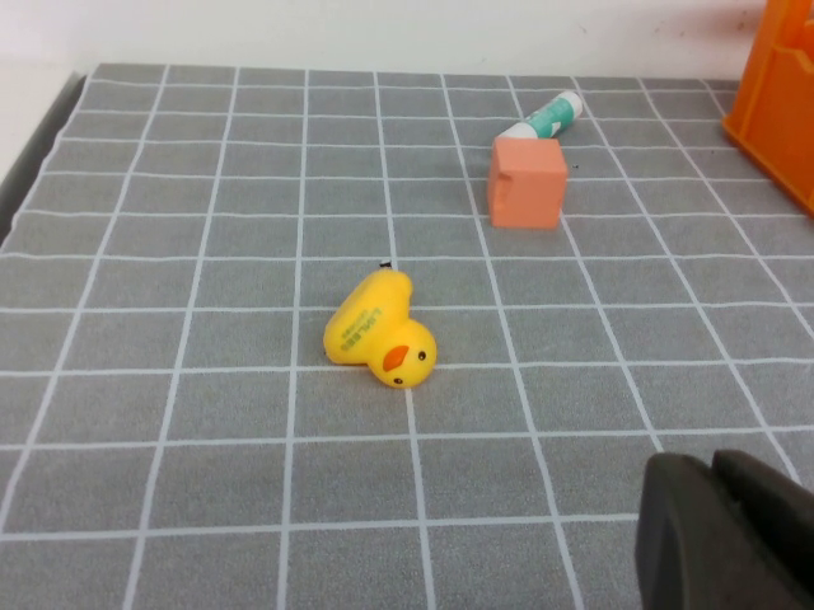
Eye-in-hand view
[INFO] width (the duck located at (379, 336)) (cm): 4.6
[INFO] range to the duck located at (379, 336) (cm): 33.0
